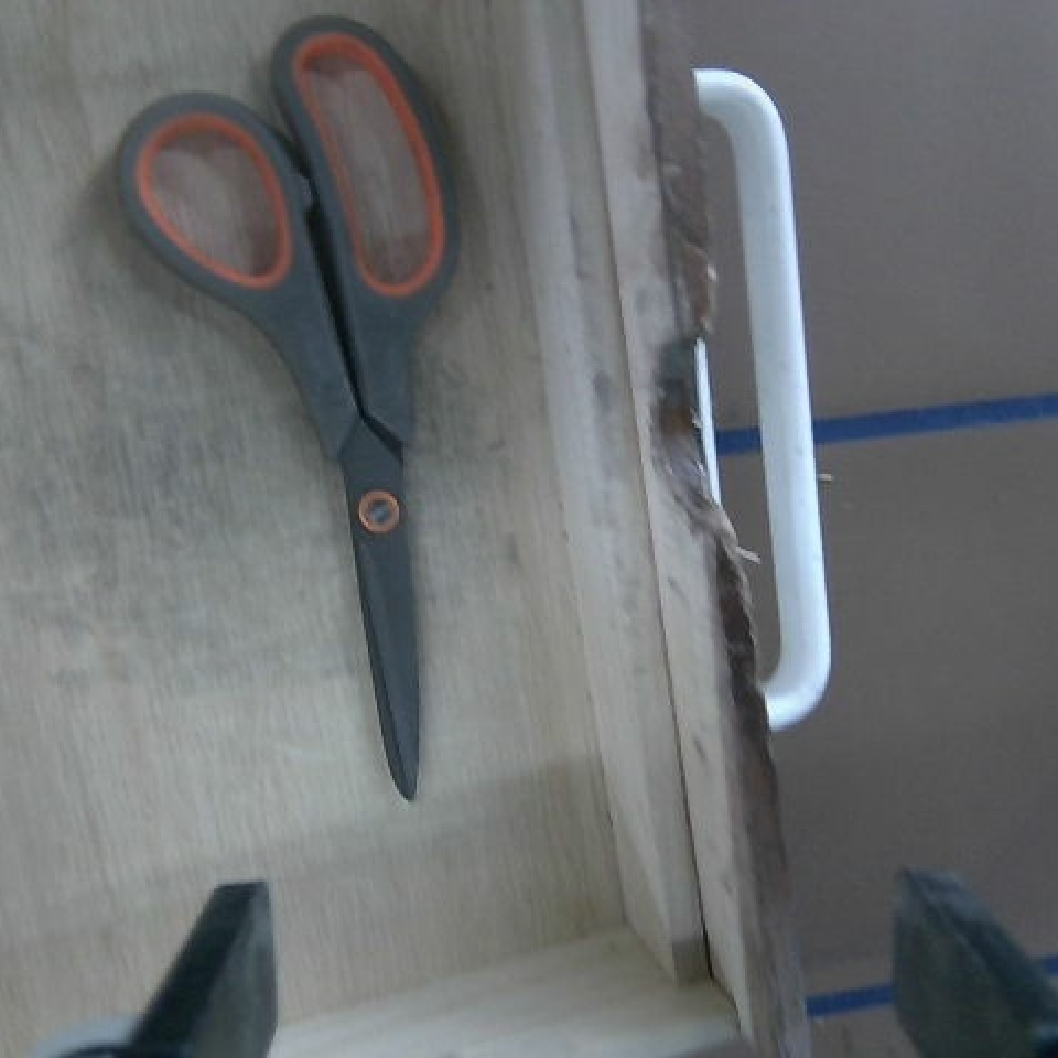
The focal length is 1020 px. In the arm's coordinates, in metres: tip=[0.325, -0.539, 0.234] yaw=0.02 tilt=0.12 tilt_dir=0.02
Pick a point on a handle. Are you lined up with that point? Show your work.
Handle: pixel (739, 104)
Spot straight below the gripper: (492, 699)
Gap right in the image ~ 0.060 m
Gap up in the image ~ 0.149 m
Image right, in the arm's axes = (cos(yaw), sin(yaw)) = (cos(0.02), sin(0.02)) = (1.000, 0.020)
Image up, in the arm's axes = (-sin(yaw), cos(yaw)) = (-0.020, 1.000)
Move = gap right * image right + gap up * image up = 0.060 * (1.000, 0.020) + 0.149 * (-0.020, 1.000) = (0.057, 0.150) m
New position = tip + move = (0.325, -0.539) + (0.057, 0.150) = (0.382, -0.389) m
Length of the move = sqrt(0.057**2 + 0.150**2) = 0.160 m
Lined up (within 0.02 m)? 0.160 >= 0.02, so no
